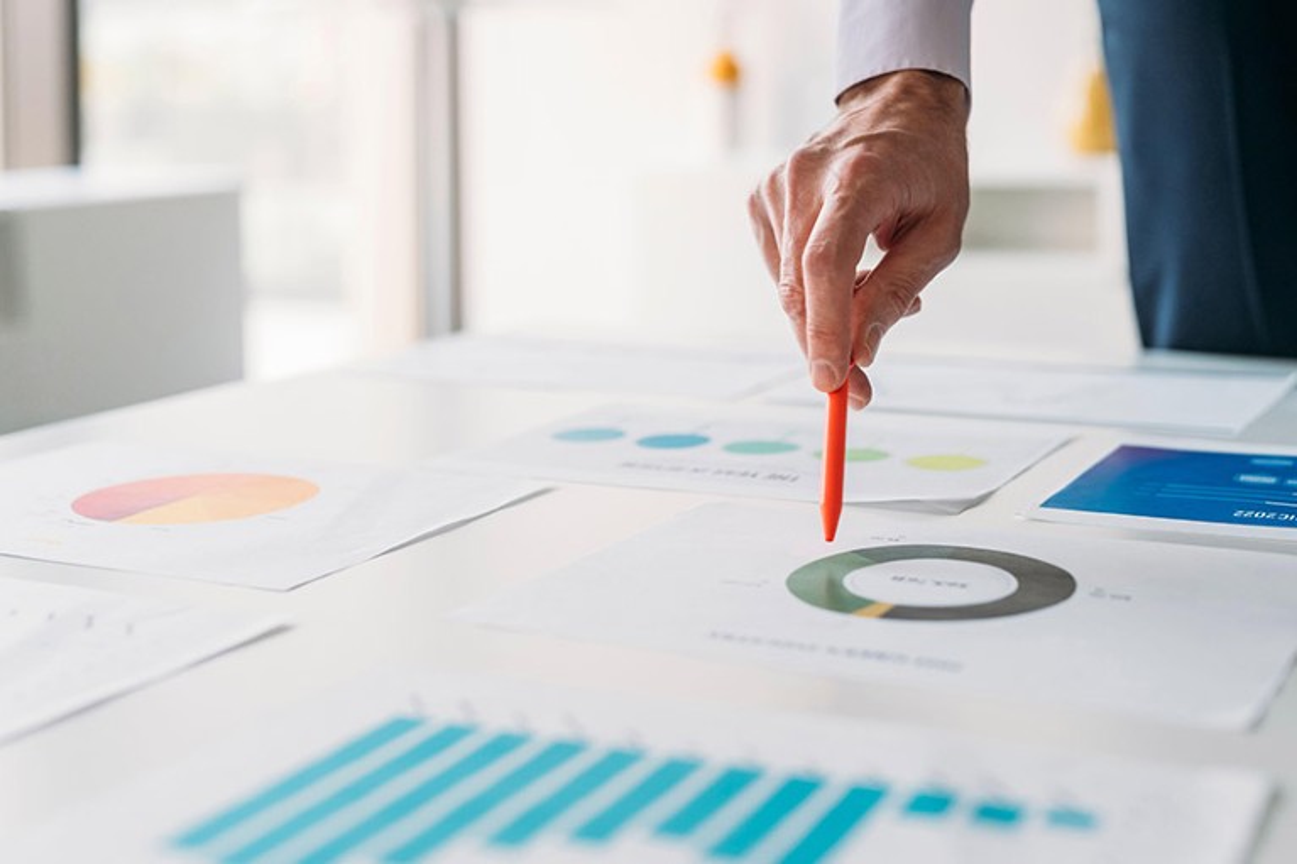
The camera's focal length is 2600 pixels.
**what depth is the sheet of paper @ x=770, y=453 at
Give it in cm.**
The camera is 127.0 centimetres from the sheet of paper @ x=770, y=453.

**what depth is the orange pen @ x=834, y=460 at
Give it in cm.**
The camera is 107.0 centimetres from the orange pen @ x=834, y=460.

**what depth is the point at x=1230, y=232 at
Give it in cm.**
The camera is 169.2 centimetres from the point at x=1230, y=232.

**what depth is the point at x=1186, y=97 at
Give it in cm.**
The camera is 168.6 centimetres from the point at x=1186, y=97.

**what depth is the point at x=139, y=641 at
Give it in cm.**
The camera is 94.8 centimetres from the point at x=139, y=641.

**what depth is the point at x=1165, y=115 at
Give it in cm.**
The camera is 170.1 centimetres from the point at x=1165, y=115.

